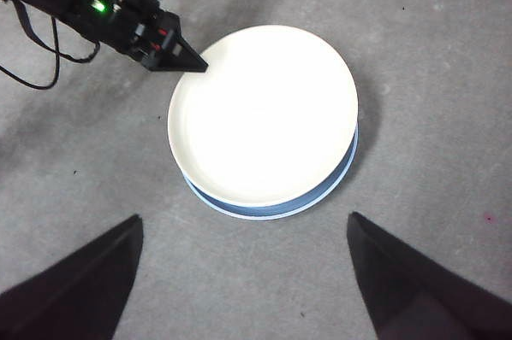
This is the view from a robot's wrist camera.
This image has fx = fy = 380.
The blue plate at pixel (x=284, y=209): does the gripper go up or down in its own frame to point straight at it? down
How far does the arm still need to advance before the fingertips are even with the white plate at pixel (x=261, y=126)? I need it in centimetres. roughly 28.1 cm
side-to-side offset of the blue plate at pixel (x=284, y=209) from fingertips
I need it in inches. right 1.5 in
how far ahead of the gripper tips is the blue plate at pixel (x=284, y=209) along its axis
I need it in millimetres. roughly 223 mm
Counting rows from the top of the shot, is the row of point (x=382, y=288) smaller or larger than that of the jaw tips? larger
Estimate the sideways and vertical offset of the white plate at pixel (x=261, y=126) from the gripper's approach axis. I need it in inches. right 0.7 in, down 2.7 in
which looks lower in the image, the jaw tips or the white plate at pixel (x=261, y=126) the jaw tips
